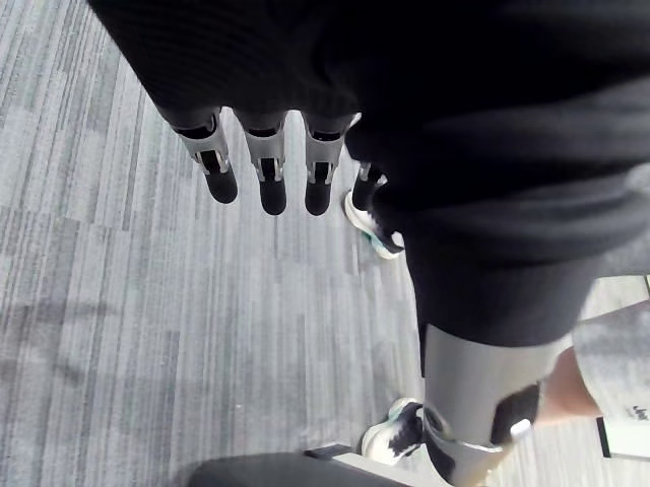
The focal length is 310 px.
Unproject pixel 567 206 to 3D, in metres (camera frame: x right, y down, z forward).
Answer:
(0.069, -0.014, 0.091)

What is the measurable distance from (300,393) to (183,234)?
38.9cm

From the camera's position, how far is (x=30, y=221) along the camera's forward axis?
445 mm

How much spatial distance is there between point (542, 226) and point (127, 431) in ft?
1.920

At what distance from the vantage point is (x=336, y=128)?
4.84 inches

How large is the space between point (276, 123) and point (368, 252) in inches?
28.50

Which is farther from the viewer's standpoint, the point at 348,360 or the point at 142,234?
the point at 348,360

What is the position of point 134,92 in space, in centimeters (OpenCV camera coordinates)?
(-36.8, -29.7, 57.1)

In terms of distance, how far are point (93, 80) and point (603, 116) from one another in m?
0.719

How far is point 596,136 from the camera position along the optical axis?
0.076 metres

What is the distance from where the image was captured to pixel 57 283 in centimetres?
44.7

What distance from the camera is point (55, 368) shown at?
42.5cm

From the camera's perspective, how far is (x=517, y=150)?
8.1 centimetres

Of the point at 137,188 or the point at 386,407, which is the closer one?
the point at 137,188

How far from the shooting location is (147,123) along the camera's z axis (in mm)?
571

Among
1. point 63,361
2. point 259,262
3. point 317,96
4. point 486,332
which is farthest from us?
point 259,262

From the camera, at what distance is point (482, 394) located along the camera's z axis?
0.486 ft

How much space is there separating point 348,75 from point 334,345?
2.262 ft

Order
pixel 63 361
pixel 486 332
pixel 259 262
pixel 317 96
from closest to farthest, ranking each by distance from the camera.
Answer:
pixel 317 96 < pixel 486 332 < pixel 63 361 < pixel 259 262

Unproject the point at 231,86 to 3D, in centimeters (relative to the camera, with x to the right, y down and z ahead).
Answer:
(-3.1, -5.1, 9.5)

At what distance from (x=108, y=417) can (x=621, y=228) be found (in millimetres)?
598

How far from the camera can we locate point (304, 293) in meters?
0.689

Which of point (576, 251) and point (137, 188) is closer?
point (576, 251)
